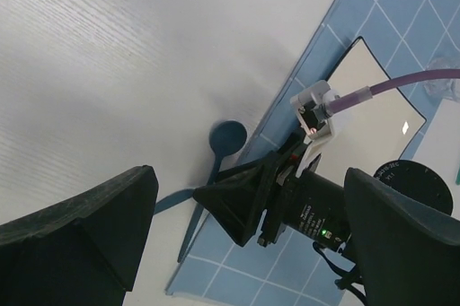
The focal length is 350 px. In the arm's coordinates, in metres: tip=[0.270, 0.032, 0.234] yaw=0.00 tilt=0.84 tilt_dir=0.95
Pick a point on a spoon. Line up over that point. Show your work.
Spoon: pixel (229, 135)
Spot straight below the gripper: (129, 101)
Gap right in the image: about 0.107 m
Gap up in the image: about -0.047 m
Image right, in the arm's axes = (cos(yaw), sin(yaw)) = (cos(0.00), sin(0.00)) = (1.000, 0.000)
Image up, in the arm's axes = (-sin(yaw), cos(yaw)) = (0.000, 1.000)
Move = gap right * image right + gap up * image up = 0.107 * (1.000, 0.000) + (-0.047) * (0.000, 1.000) = (0.107, -0.047) m
Goal = tip + move = (0.270, 0.032) + (0.107, -0.047) = (0.377, -0.015) m
Distance to move = sqrt(0.107^2 + (-0.047)^2) = 0.117 m
Lined up before the move (within 0.02 m)? 0.117 >= 0.02, so no
